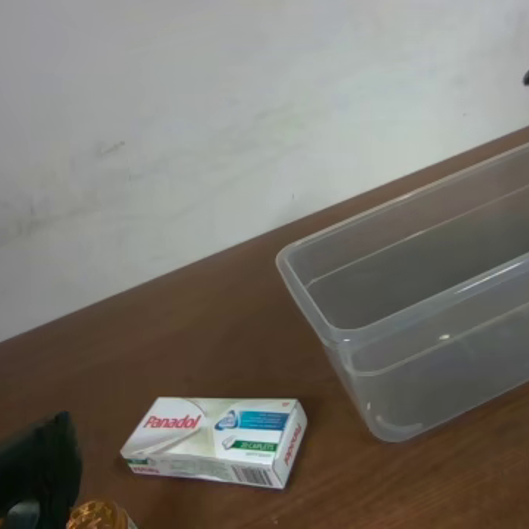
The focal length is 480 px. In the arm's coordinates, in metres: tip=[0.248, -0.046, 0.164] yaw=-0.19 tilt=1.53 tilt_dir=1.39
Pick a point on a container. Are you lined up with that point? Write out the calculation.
Container: pixel (468, 284)
Where the gripper would land if lowered straight down: below the picture
Error right in the picture ≈ 0.063 m
Error up in the picture ≈ 0.153 m
Picture right, in the arm's axes = (cos(yaw), sin(yaw)) = (cos(-0.19), sin(-0.19)) = (0.982, -0.189)
Picture up, in the arm's axes = (-sin(yaw), cos(yaw)) = (0.189, 0.982)
Move = error right * picture right + error up * picture up = 0.063 * (0.982, -0.189) + 0.153 * (0.189, 0.982) = (0.091, 0.138) m
Target = tip + move = (0.248, -0.046) + (0.091, 0.138) = (0.339, 0.092) m
Distance to move = sqrt(0.091^2 + 0.138^2) = 0.165 m
Lined up (within 0.02 m)? 0.165 >= 0.02, so no
